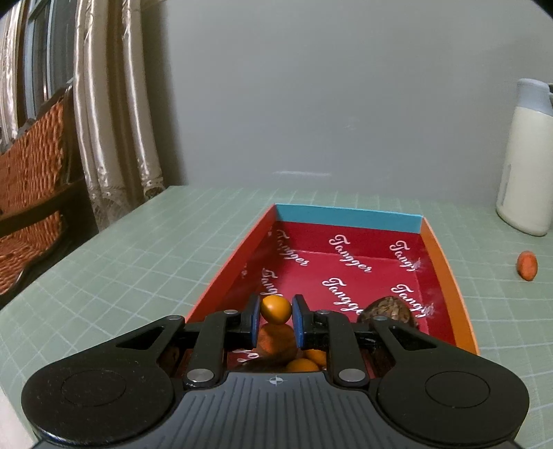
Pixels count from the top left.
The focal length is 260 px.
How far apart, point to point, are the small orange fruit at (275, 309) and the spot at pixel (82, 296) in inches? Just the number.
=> 9.9
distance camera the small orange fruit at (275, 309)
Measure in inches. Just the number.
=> 5.3
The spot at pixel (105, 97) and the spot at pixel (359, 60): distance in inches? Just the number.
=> 21.9
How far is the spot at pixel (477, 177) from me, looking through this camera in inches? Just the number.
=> 15.2
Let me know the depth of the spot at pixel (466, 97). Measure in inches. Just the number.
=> 12.9
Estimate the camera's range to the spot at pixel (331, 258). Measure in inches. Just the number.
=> 11.0
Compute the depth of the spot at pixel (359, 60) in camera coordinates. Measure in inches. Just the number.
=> 14.8
